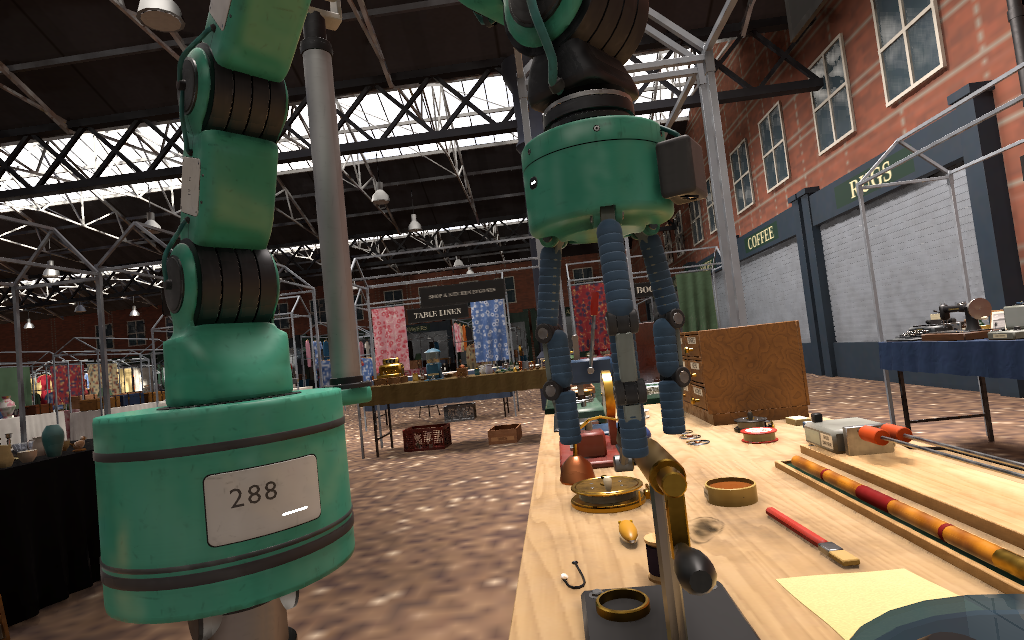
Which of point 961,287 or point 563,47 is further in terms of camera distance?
point 961,287

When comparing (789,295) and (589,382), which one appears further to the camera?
(789,295)

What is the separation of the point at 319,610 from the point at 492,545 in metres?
0.968

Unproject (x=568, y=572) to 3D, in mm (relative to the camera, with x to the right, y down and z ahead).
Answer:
(61, 270, 600)

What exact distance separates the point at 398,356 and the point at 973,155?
8411 mm

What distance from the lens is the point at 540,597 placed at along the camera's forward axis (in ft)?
1.794

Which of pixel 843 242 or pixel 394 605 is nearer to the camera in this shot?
pixel 394 605

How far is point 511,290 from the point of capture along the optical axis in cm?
3288.2

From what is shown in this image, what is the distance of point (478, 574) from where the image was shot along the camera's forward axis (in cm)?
272.5

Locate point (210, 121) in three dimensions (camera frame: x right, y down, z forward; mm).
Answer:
(-407, -268, 756)

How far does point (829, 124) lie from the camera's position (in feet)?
30.751

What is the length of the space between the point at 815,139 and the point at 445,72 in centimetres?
667.9

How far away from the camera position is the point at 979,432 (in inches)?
178.76

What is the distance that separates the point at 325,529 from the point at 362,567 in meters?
2.477

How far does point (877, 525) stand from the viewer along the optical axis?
2.093 feet

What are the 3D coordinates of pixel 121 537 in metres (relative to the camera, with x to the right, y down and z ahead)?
(-0.495, 0.276, 0.710)

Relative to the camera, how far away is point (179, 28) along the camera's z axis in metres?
6.496

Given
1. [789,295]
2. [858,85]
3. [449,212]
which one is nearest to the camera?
[858,85]

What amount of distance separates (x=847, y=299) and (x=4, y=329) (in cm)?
4569.7

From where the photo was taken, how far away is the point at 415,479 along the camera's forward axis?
16.653 ft

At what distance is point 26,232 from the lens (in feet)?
67.002

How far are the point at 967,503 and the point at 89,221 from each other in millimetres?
25481

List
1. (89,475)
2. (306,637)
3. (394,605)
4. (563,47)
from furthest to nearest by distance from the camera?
1. (89,475)
2. (394,605)
3. (306,637)
4. (563,47)
